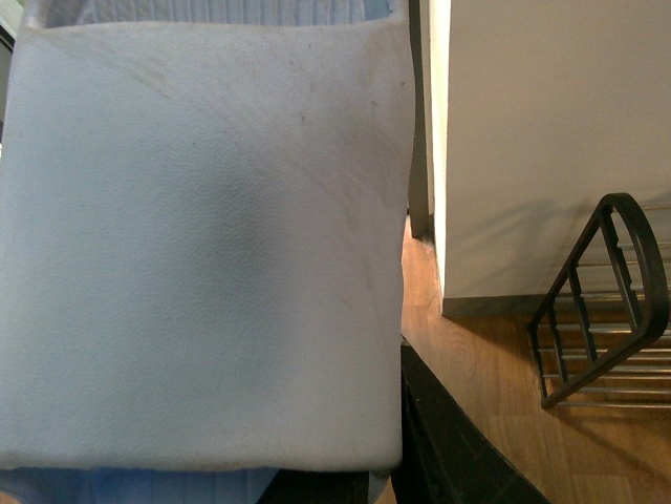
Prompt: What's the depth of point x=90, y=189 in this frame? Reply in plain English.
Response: Point x=90, y=189 sits about 2.6 inches away.

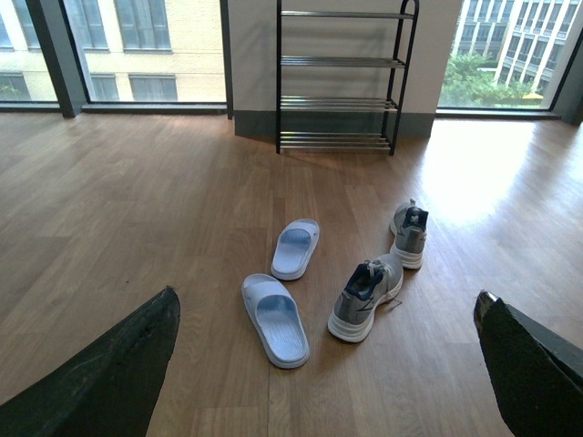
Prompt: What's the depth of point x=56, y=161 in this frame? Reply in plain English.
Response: Point x=56, y=161 sits about 56.9 inches away.

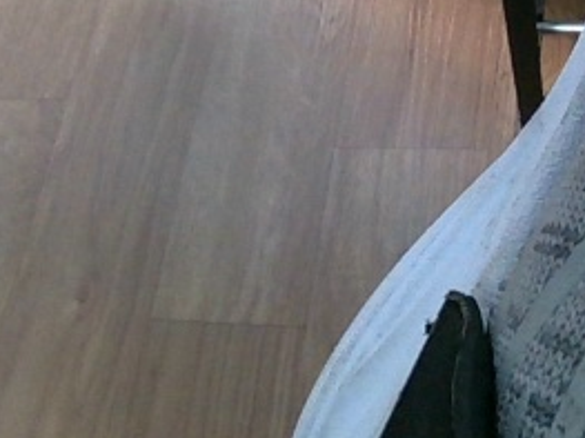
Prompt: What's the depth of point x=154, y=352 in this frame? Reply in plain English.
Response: Point x=154, y=352 sits about 24.0 inches away.

